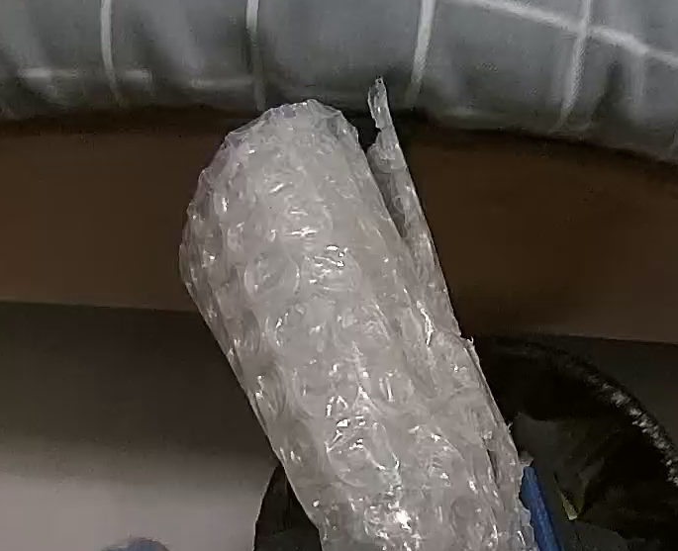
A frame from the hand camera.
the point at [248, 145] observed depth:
5 in
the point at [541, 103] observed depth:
7 in
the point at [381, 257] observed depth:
4 in
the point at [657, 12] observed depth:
6 in
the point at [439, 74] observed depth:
7 in
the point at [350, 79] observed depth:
7 in
